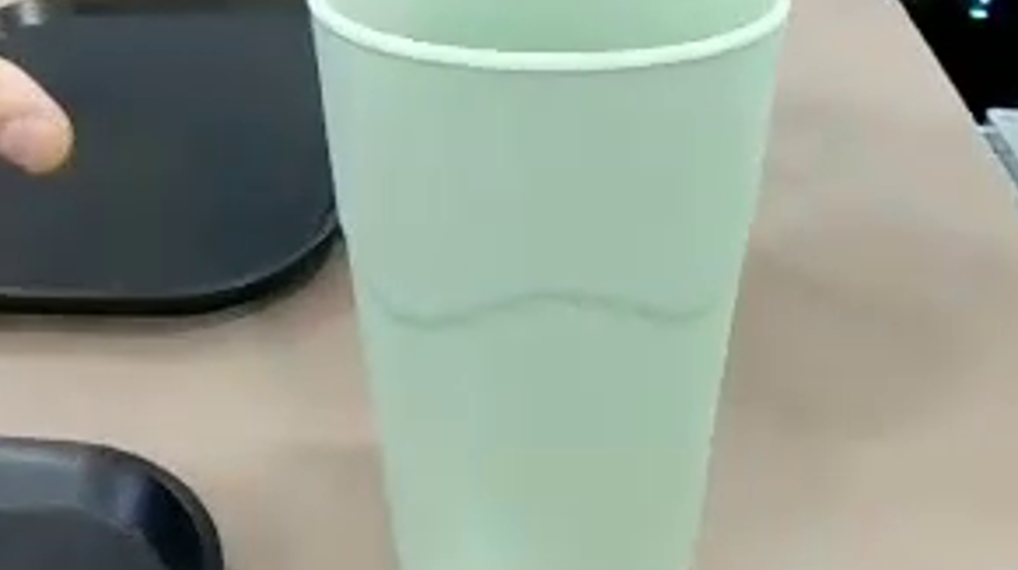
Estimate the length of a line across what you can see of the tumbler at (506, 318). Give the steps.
True size ≈ 7.4 cm
Opposite edges: (360, 340), (741, 284)
Size in pixels = √((741 − 360)² + (340 − 284)²) = 385 px
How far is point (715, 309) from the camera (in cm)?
23.9
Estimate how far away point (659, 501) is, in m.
0.255
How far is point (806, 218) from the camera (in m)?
0.498
